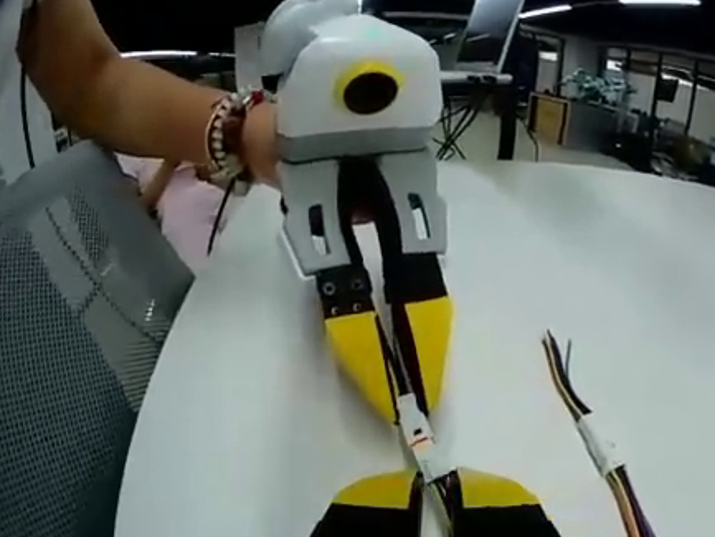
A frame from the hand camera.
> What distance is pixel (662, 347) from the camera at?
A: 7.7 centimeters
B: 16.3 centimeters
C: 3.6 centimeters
B
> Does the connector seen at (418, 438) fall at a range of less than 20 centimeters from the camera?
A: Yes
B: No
A
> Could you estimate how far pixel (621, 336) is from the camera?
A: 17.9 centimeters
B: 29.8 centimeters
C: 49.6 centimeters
A
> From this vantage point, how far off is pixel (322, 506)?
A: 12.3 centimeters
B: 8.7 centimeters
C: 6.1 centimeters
A
